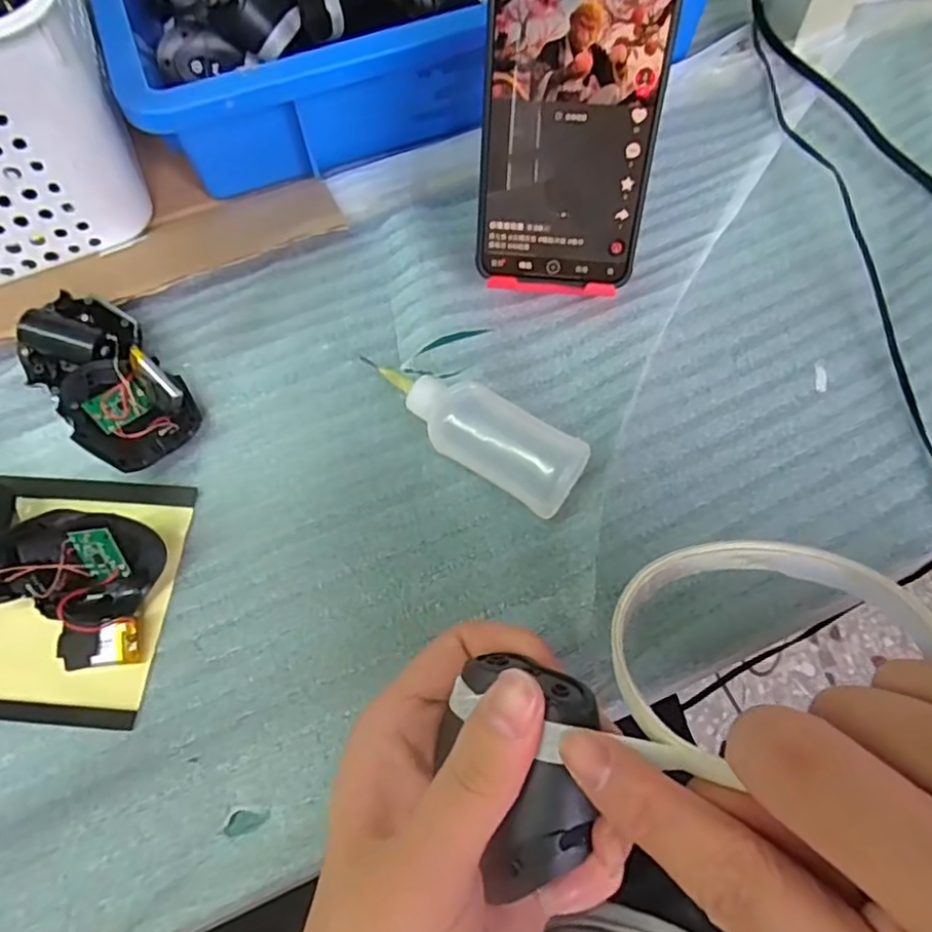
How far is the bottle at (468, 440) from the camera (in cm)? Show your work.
Opposite edges: (372, 365), (570, 492)
Actual span ≈ 10.9 cm
Apparent span = √((570 - 372)² + (492 - 365)²) = 235 px
Focal length ≈ 630 px
Distance = focal length × actual span / apparent span = 630 × 10.9 / 235 = 29.2 cm
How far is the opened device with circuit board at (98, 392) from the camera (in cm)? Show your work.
Opposite edges: (45, 305), (164, 457)
Actual span ≈ 9.6 cm
Apparent span = √((164 - 45)² + (457 - 305)²) = 193 px
Distance = focal length × actual span / apparent span = 630 × 9.6 / 193 = 31.3 cm
